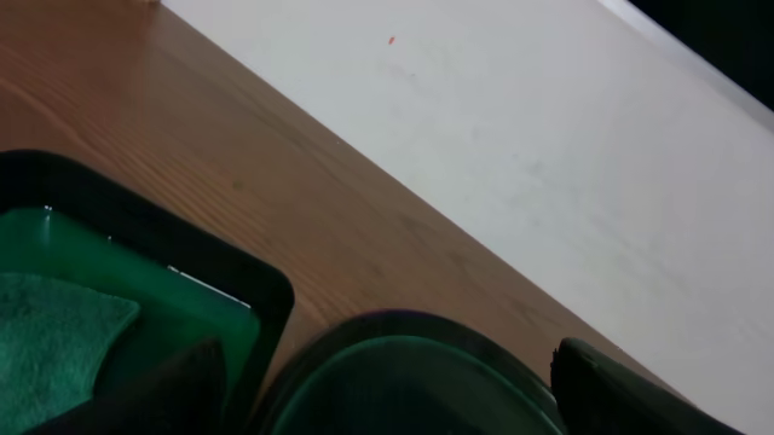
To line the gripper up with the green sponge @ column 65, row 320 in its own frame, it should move 0.156m to the left and 0.055m down.
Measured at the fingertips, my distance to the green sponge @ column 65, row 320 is 0.182m.
